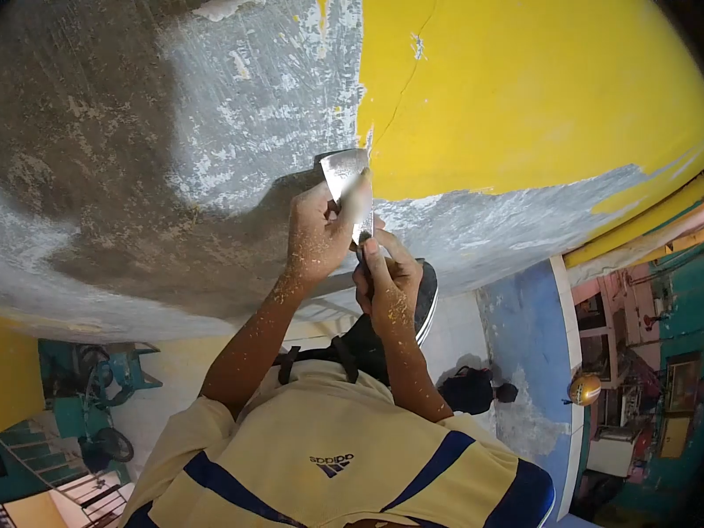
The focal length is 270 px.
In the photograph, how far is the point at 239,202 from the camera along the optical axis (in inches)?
12.25

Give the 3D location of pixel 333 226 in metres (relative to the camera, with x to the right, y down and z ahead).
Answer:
(-0.019, -0.038, 0.268)

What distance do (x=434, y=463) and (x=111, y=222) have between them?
1.544ft

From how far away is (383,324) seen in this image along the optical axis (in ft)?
1.044

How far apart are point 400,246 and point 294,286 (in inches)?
5.05

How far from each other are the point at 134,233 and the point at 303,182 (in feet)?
0.867

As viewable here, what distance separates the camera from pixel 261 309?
11.63 inches

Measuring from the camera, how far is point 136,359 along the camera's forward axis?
192.5cm

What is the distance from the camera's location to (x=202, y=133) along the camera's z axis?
18.5 cm

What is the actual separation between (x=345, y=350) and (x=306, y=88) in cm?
53.2

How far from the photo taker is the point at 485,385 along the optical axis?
2147mm

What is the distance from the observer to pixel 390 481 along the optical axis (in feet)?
0.568

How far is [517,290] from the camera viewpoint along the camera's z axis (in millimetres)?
2228

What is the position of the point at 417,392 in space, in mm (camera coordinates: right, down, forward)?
(98, 184, 352)

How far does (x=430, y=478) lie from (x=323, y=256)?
238 millimetres

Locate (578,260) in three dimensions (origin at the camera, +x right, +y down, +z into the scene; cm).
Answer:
(196.7, -3.2, 172.6)

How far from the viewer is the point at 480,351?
2785mm

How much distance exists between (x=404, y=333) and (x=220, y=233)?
0.301 metres
